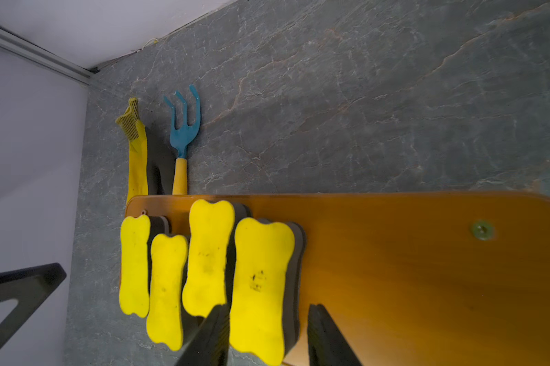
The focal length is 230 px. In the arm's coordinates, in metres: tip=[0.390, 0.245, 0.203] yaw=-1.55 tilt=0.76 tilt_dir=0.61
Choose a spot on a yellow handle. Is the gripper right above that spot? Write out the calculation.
Yellow handle: at (180, 166)
Spot straight below the gripper: (300, 295)
Offset right in the image ≈ -0.254 m
Offset up in the image ≈ 0.126 m
Image right, in the arm's axes = (cos(yaw), sin(yaw)) = (cos(-1.55), sin(-1.55)) = (0.021, -1.000)
Image up, in the arm's axes = (-sin(yaw), cos(yaw)) = (1.000, 0.021)
Move = offset right * image right + offset up * image up = -0.254 * (0.021, -1.000) + 0.126 * (1.000, 0.021) = (0.121, 0.257) m
Target = tip + move = (0.390, 0.245) + (0.121, 0.257) = (0.511, 0.502) m
Length of the move = sqrt(0.121^2 + 0.257^2) = 0.284 m
Lined up (within 0.02 m)? 0.284 >= 0.02, so no
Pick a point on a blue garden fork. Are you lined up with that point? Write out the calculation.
Blue garden fork: at (183, 136)
Spot straight below the gripper: (300, 295)
Offset right in the image ≈ -0.261 m
Offset up in the image ≈ 0.178 m
Image right, in the arm's axes = (cos(yaw), sin(yaw)) = (cos(-1.55), sin(-1.55)) = (0.021, -1.000)
Image up, in the arm's axes = (-sin(yaw), cos(yaw)) = (1.000, 0.021)
Move = offset right * image right + offset up * image up = -0.261 * (0.021, -1.000) + 0.178 * (1.000, 0.021) = (0.173, 0.265) m
Target = tip + move = (0.390, 0.245) + (0.173, 0.265) = (0.563, 0.510) m
Length of the move = sqrt(0.173^2 + 0.265^2) = 0.316 m
Lined up (within 0.02 m)? 0.316 >= 0.02, so no
